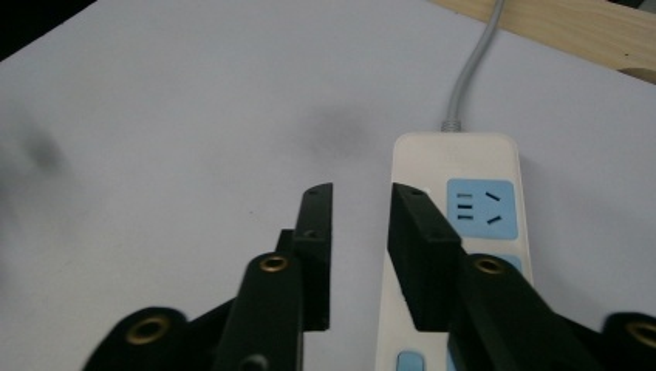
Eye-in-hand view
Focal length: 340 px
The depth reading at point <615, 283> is 0.174 m.
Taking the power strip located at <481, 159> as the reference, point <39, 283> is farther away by 0.058 m.
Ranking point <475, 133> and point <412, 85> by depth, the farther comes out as point <412, 85>.
